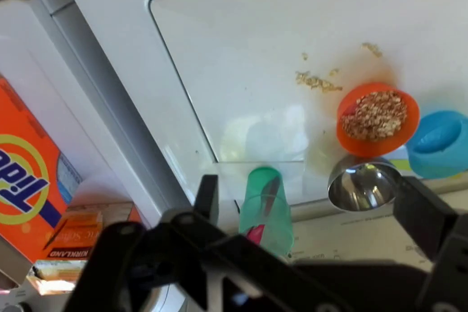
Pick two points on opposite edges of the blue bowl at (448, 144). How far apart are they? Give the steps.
Physical span ≈ 11.8 cm
Edges: (427, 177), (465, 115)
Apparent span = √((465 − 427)² + (177 − 115)²) = 73 px
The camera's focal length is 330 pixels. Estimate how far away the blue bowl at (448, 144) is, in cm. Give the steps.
Distance = focal length × physical span / apparent span = 330 × 11.8 / 73 = 53.3 cm
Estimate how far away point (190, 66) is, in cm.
48.4
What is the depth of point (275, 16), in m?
0.437
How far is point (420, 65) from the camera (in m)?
0.476
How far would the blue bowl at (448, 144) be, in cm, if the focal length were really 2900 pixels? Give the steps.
Distance = focal length × physical span / apparent span = 2900 × 11.8 / 73 = 468.8 cm
